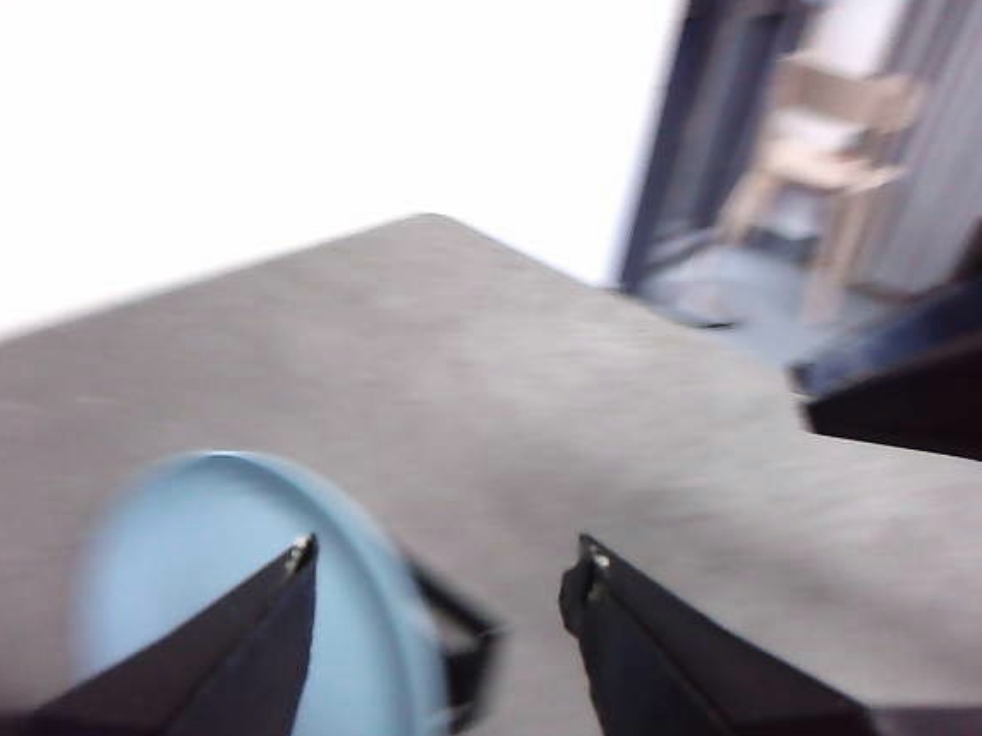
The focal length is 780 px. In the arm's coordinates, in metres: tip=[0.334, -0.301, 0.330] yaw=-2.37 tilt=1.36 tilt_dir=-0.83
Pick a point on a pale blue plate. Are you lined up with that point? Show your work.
Pale blue plate: at (203, 577)
Going straight down, the gripper lands: below the image
Offset right in the image ≈ -0.094 m
Offset up in the image ≈ 0.180 m
Image right, in the arm's axes = (cos(yaw), sin(yaw)) = (cos(-2.37), sin(-2.37)) = (-0.717, -0.697)
Image up, in the arm's axes = (-sin(yaw), cos(yaw)) = (0.697, -0.717)
Move = offset right × image right + offset up × image up = -0.094 × (-0.717, -0.697) + 0.180 × (0.697, -0.717) = (0.193, -0.064) m
Goal = tip + move = (0.334, -0.301) + (0.193, -0.064) = (0.527, -0.365) m
Length of the move = √(0.193² + (-0.064)²) = 0.203 m
Lined up (within 0.02 m)? 0.203 ≥ 0.02, so no
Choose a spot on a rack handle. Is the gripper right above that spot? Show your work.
Rack handle: at (466, 647)
Going straight down, the gripper lands: below the image
Offset right in the image ≈ 0.041 m
Offset up in the image ≈ 0.189 m
Image right, in the arm's axes = (cos(yaw), sin(yaw)) = (cos(-2.37), sin(-2.37)) = (-0.717, -0.697)
Image up, in the arm's axes = (-sin(yaw), cos(yaw)) = (0.697, -0.717)
Move = offset right × image right + offset up × image up = 0.041 × (-0.717, -0.697) + 0.189 × (0.697, -0.717) = (0.102, -0.164) m
Goal = tip + move = (0.334, -0.301) + (0.102, -0.164) = (0.436, -0.465) m
Length of the move = √(0.102² + (-0.164)²) = 0.193 m
Lined up (within 0.02 m)? 0.193 ≥ 0.02, so no
